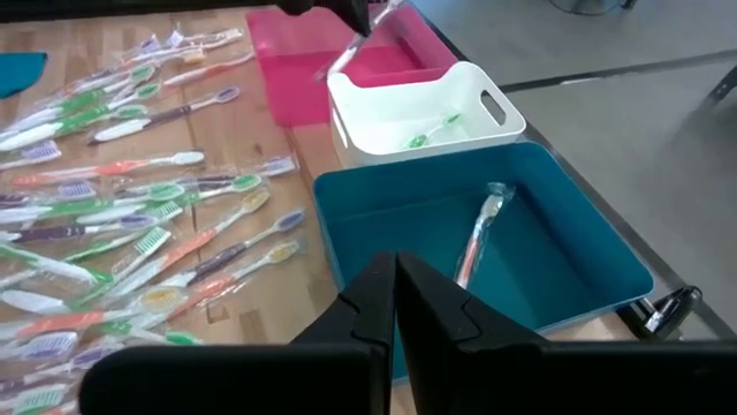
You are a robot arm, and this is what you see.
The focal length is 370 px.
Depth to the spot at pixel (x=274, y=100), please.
Approx. 50.1 centimetres.

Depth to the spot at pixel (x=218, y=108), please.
Approx. 48.3 centimetres.

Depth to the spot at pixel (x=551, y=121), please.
Approx. 197.5 centimetres.

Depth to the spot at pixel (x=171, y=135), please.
Approx. 44.3 centimetres.

